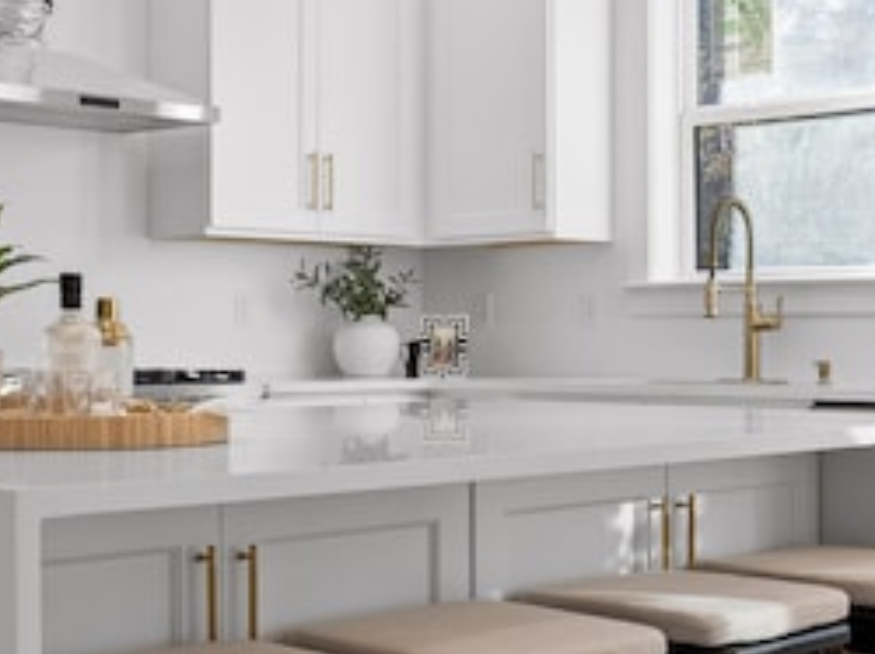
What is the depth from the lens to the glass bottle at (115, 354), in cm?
261.9
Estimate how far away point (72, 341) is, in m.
2.416
